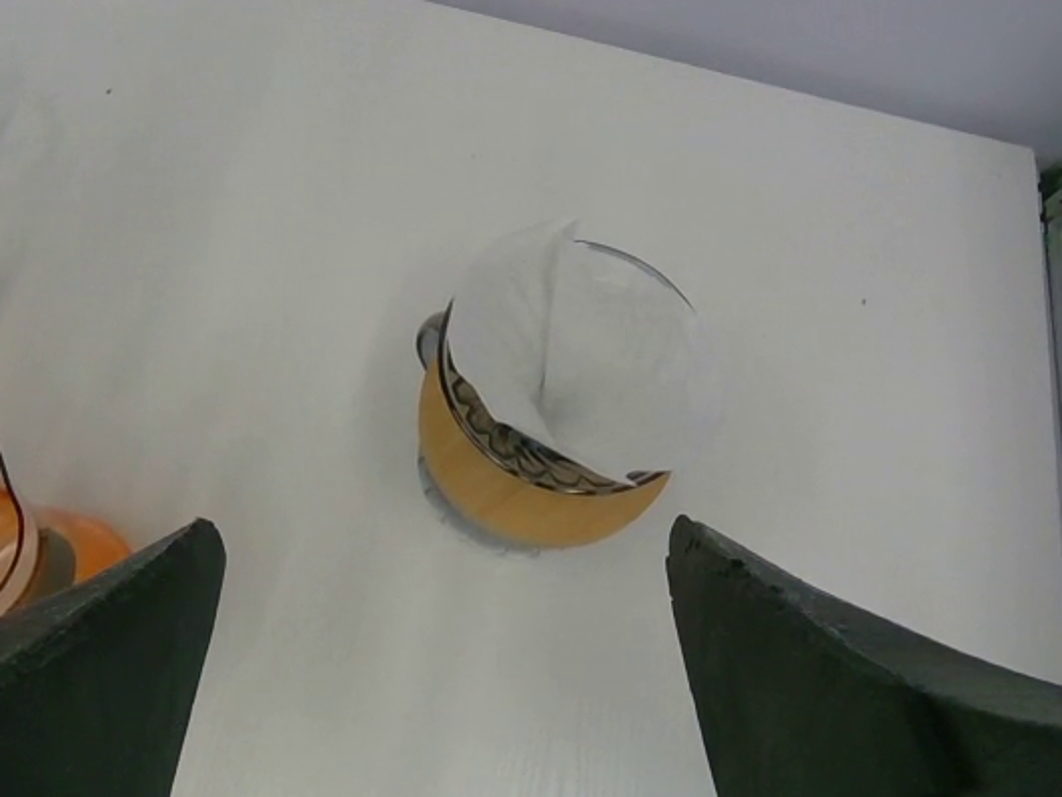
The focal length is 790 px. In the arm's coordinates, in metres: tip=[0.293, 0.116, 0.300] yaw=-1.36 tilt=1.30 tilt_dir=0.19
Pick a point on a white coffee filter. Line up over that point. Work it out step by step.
White coffee filter: pixel (596, 355)
Going straight down, the gripper lands at: (406, 697)
Offset right in the picture ≈ 0.073 m
Offset up in the picture ≈ 0.125 m
Picture right, in the arm's axes = (cos(yaw), sin(yaw)) = (cos(-1.36), sin(-1.36)) = (0.209, -0.978)
Picture up, in the arm's axes = (-sin(yaw), cos(yaw)) = (0.978, 0.209)
Move = offset right * picture right + offset up * picture up = 0.073 * (0.209, -0.978) + 0.125 * (0.978, 0.209) = (0.138, -0.045) m
Goal = tip + move = (0.293, 0.116) + (0.138, -0.045) = (0.431, 0.071) m
Length of the move = sqrt(0.138^2 + (-0.045)^2) = 0.145 m
Lined up to begin with (within 0.02 m)? 0.145 >= 0.02, so no
